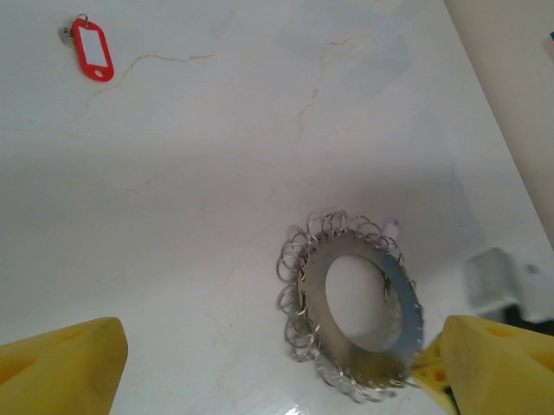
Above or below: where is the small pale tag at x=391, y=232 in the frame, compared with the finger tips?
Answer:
Above.
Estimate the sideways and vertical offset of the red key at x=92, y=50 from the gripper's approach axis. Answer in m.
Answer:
Left 0.135 metres / up 0.069 metres.
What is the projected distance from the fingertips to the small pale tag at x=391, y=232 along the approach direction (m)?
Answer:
About 0.257 metres.
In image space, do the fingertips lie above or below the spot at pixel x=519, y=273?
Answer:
Below.
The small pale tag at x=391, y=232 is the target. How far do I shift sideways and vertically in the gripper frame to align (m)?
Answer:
Right 0.122 metres / down 0.115 metres.
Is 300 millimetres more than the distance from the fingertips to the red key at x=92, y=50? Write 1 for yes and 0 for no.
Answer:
1
